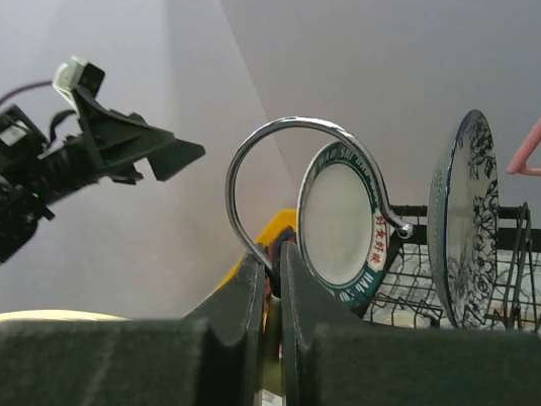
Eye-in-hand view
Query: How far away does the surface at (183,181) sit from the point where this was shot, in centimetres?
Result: Approximately 95.1cm.
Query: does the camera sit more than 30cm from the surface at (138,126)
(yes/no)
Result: yes
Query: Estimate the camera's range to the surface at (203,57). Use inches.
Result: Somewhere near 37.2in.
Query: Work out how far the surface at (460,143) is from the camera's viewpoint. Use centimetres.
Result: Roughly 37.2cm.
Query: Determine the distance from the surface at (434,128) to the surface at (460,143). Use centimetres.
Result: I get 44.0cm.
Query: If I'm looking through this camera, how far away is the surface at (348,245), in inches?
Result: About 20.0in from the camera.
